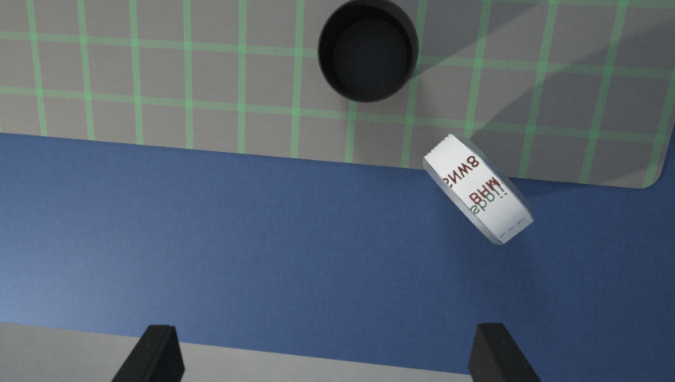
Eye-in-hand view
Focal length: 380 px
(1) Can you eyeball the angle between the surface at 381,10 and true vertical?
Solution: 6 degrees
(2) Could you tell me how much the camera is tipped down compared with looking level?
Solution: 75 degrees
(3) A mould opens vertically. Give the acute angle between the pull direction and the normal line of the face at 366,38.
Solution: 0 degrees
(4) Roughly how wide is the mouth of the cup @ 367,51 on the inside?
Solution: 6.7cm
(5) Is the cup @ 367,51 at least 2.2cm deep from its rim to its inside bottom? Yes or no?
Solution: yes
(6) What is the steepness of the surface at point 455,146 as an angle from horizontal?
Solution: 62 degrees
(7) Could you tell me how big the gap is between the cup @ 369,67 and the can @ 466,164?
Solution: 4.9cm
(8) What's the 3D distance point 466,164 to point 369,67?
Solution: 11.8cm
